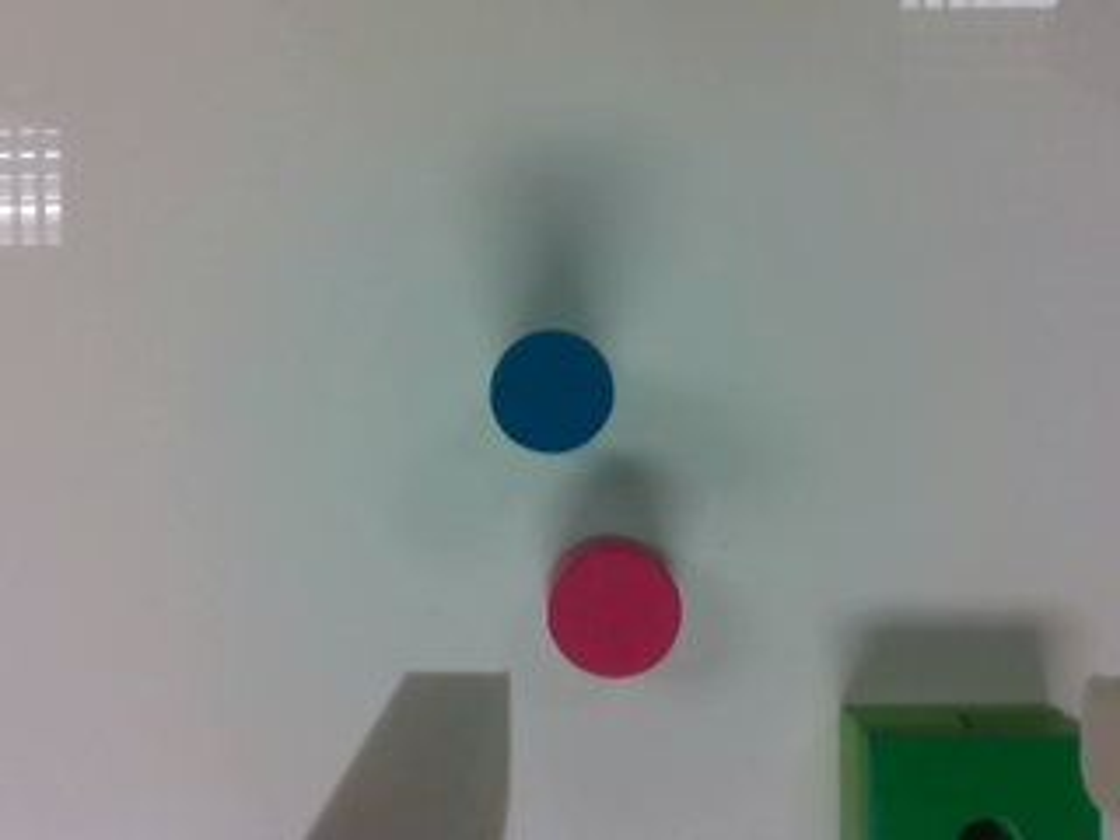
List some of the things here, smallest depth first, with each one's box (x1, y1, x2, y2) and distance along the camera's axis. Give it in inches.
1. green block: [844, 707, 1102, 840], 10.8 in
2. red cylinder: [550, 536, 682, 679], 11.0 in

